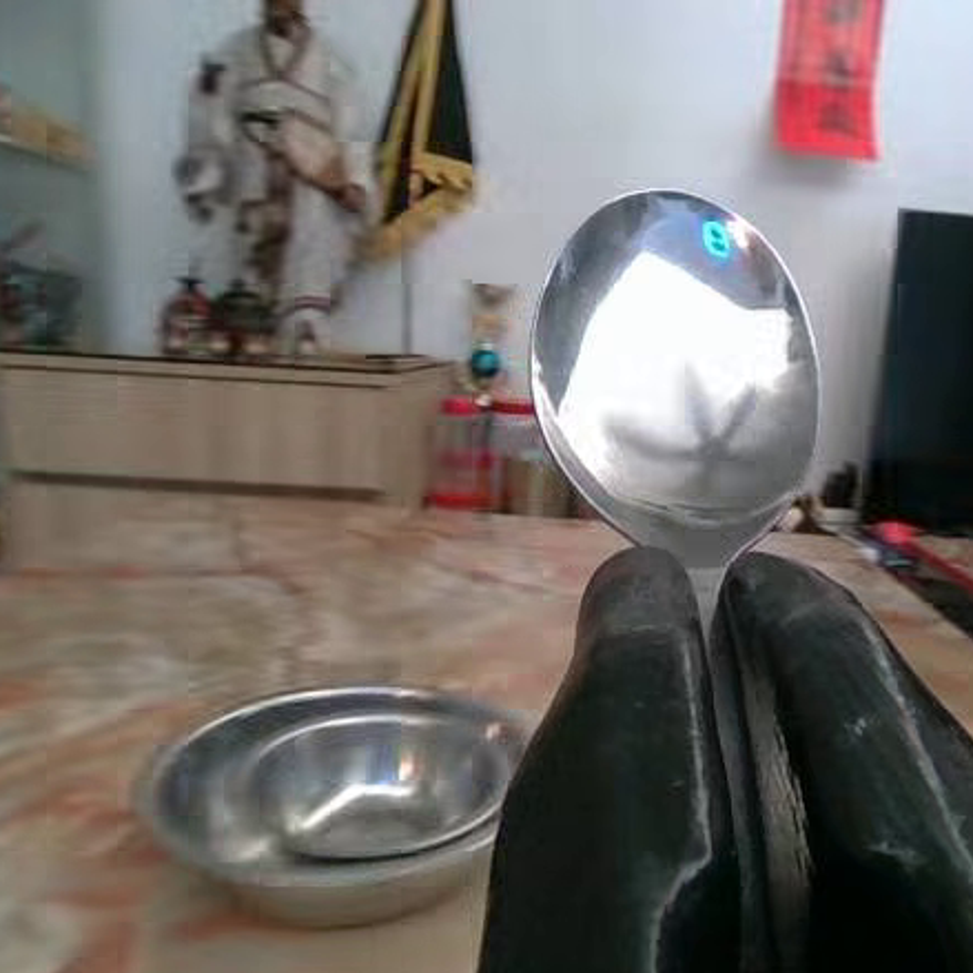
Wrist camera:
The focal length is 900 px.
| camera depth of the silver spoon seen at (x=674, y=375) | 121 millimeters |
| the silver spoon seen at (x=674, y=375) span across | 47 millimeters |
